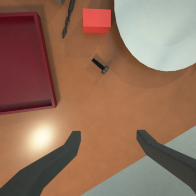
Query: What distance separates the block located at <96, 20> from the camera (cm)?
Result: 16.0
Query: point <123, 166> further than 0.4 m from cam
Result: nope
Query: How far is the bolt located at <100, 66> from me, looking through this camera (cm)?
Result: 19.1
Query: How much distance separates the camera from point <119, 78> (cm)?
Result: 21.2
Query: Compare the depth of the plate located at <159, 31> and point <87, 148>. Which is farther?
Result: point <87, 148>
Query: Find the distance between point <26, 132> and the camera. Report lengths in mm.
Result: 212
